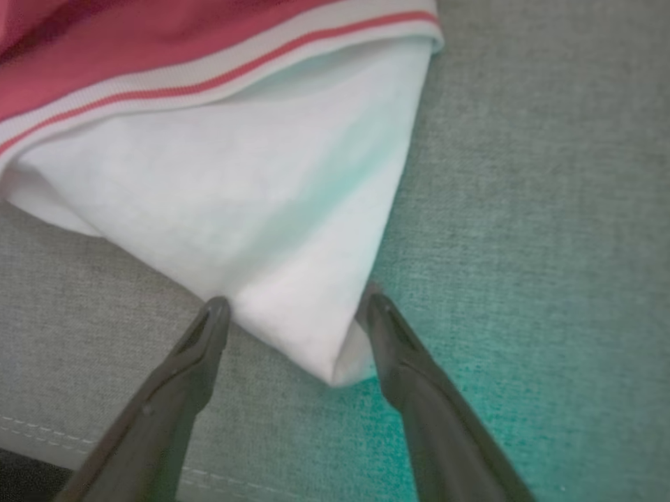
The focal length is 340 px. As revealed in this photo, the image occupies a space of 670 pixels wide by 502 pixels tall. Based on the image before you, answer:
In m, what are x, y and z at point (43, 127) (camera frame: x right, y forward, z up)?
(-0.086, 0.093, 0.037)

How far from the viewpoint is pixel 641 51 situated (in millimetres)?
107

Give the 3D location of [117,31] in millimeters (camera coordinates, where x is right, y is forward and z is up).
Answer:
(-67, 102, 68)

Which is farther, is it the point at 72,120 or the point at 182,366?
the point at 72,120

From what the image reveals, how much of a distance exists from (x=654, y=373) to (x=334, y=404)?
0.082m

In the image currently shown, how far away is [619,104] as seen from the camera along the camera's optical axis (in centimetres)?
10.4

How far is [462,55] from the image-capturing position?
0.110 m

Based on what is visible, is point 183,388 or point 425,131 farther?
point 425,131

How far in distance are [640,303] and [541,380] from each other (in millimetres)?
31

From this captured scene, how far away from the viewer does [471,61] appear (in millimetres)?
109

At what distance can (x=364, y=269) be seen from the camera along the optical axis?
0.095 metres

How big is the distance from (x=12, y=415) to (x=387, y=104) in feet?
0.546

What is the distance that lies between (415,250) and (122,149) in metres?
0.088

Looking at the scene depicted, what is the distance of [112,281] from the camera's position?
0.349ft

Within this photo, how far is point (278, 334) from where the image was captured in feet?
0.313

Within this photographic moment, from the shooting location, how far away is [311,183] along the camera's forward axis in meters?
0.096

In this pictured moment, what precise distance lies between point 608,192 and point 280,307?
93mm

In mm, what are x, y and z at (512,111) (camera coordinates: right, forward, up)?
(49, 105, 39)

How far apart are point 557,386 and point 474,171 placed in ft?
0.199

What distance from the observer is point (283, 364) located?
9.9cm

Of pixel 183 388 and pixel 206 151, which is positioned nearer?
pixel 183 388
